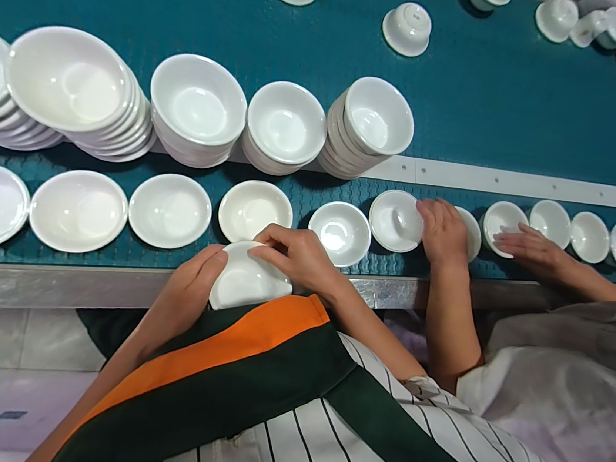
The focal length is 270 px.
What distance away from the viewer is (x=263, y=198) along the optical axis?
449mm

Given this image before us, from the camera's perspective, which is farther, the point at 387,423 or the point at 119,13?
the point at 119,13

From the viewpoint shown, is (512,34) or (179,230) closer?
(179,230)

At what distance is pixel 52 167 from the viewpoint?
40.7 cm

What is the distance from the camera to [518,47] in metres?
0.681

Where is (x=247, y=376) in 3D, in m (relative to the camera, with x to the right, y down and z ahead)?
(-0.047, 0.111, 0.204)

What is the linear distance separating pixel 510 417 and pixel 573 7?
0.981m

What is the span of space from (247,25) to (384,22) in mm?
299

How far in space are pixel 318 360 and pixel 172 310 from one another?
157 millimetres

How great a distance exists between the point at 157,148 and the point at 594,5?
1.115 meters

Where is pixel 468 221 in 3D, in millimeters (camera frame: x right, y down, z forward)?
(310, -18, 517)

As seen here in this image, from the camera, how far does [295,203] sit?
0.493 m

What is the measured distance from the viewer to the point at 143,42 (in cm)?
46.8

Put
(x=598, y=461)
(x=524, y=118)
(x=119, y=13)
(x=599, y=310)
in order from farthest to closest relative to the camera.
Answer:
(x=524, y=118) → (x=119, y=13) → (x=599, y=310) → (x=598, y=461)

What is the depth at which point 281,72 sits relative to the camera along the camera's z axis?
20.61 inches

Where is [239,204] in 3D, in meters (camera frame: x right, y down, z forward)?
(-0.114, -0.043, 0.444)

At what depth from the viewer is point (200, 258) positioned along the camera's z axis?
1.027 feet

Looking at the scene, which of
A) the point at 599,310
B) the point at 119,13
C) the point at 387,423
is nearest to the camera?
the point at 387,423

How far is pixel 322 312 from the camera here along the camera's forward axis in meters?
0.263

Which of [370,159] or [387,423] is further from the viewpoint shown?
[370,159]

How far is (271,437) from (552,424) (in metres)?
0.318

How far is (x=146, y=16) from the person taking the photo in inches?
18.78

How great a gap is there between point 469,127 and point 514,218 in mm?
222
